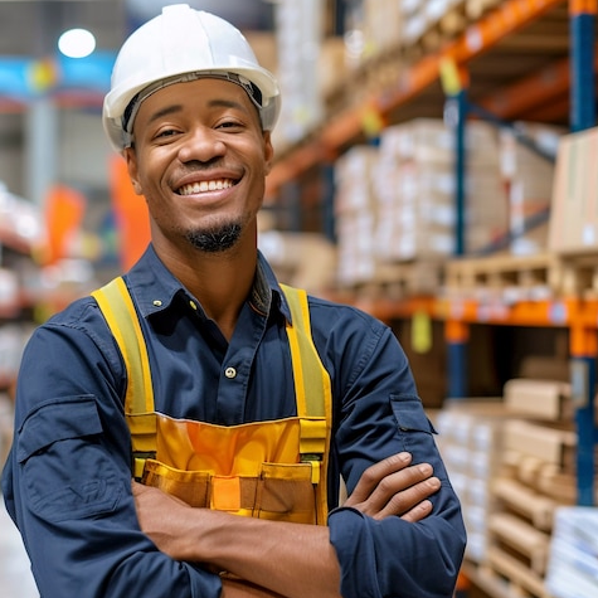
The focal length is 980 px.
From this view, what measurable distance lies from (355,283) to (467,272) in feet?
5.24

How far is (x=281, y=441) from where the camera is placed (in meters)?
2.00

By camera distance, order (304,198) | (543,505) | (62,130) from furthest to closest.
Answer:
1. (62,130)
2. (304,198)
3. (543,505)

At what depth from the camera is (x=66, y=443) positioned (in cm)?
181

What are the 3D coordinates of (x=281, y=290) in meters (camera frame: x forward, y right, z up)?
(2.19, -0.04, 0.02)

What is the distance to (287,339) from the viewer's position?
6.94 feet

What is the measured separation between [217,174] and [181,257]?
209 millimetres

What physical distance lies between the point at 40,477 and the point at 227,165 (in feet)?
2.44

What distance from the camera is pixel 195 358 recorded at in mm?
2027

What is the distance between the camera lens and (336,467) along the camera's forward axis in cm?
217

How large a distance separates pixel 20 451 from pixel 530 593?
2893mm

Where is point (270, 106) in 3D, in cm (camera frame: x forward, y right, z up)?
(236, -7, 46)

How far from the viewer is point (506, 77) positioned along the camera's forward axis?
18.3 feet

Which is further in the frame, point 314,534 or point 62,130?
point 62,130

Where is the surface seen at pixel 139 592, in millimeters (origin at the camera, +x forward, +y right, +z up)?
(1701, -277, -507)

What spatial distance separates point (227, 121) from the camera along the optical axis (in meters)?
2.10

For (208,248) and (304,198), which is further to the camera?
(304,198)

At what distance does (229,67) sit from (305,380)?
69cm

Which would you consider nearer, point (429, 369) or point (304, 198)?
point (429, 369)

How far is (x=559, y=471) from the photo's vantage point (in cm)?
395

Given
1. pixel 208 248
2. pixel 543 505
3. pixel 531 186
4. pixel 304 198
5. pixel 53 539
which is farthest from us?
pixel 304 198

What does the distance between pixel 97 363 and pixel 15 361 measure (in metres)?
10.9

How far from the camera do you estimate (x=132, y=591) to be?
1.70 metres
